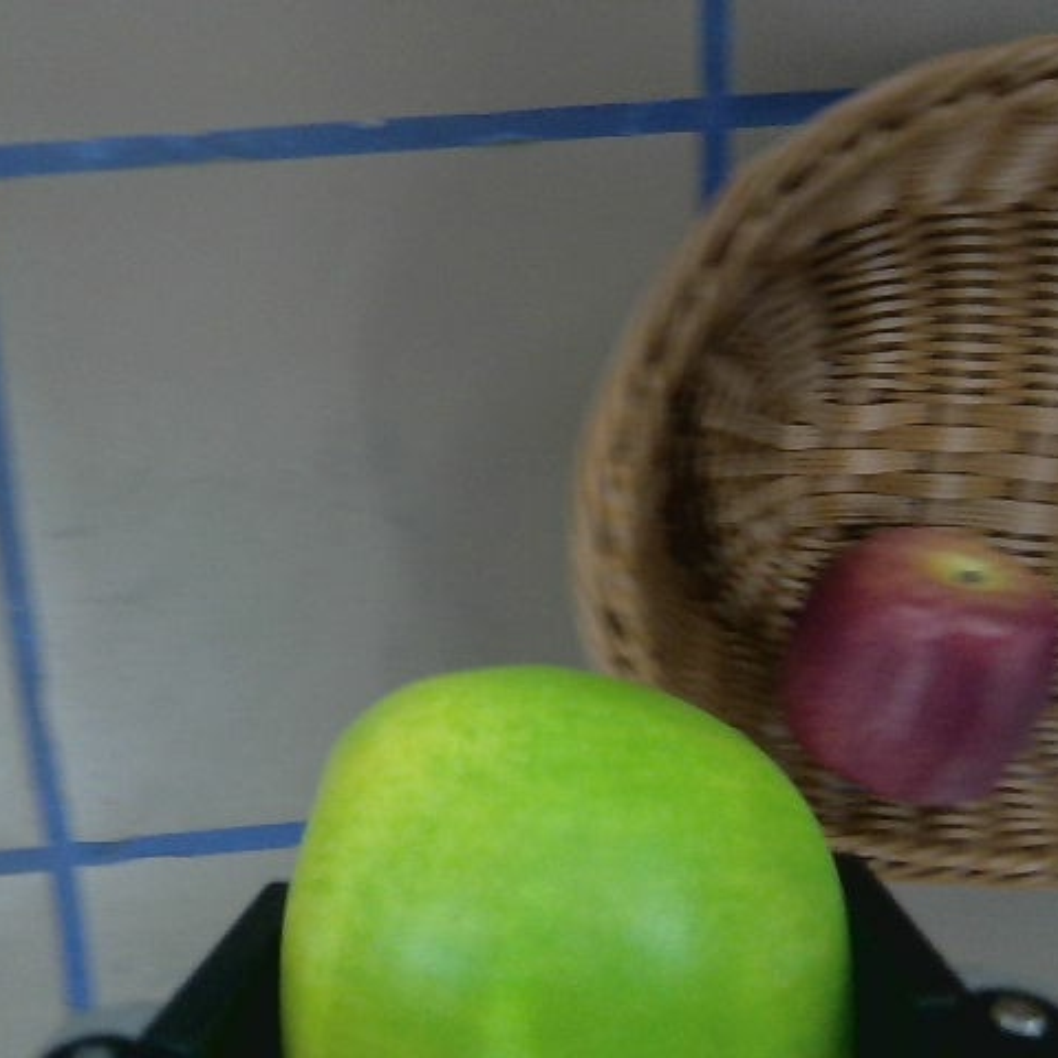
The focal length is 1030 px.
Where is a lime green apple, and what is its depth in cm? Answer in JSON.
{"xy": [552, 865], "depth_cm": 12.1}
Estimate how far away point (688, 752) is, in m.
0.137
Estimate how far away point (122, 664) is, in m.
0.353
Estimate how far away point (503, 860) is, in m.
0.121
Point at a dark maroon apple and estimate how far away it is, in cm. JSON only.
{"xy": [924, 644], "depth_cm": 28.4}
